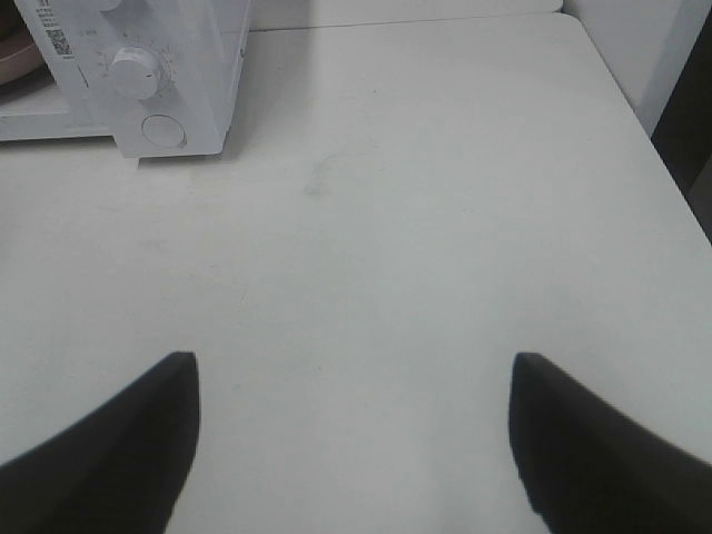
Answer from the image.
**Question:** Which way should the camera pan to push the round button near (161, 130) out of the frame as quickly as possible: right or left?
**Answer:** Right.

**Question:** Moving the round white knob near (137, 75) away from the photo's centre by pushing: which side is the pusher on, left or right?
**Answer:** Right.

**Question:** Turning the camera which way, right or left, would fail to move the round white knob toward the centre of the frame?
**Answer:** Right.

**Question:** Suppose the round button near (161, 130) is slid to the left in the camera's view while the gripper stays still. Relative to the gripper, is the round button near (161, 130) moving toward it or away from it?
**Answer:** Away from it.

